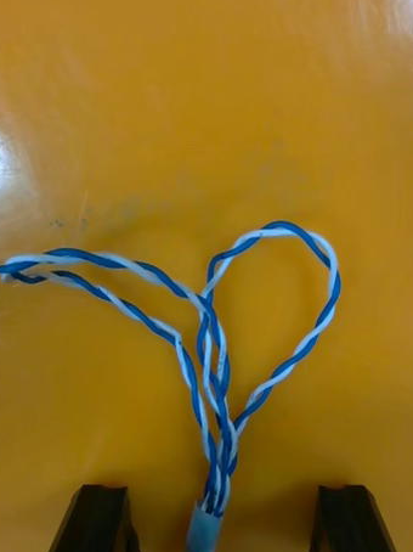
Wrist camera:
What distance is the spot at pixel <12, 52> from the camera at?
0.082 m.
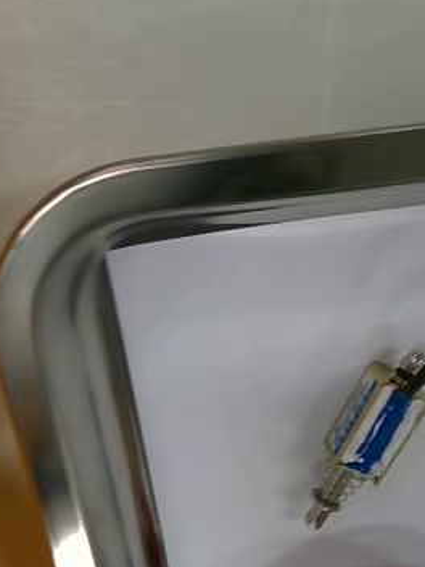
What distance is the spot at pixel <78, 197> from the camera at?
0.135 m.
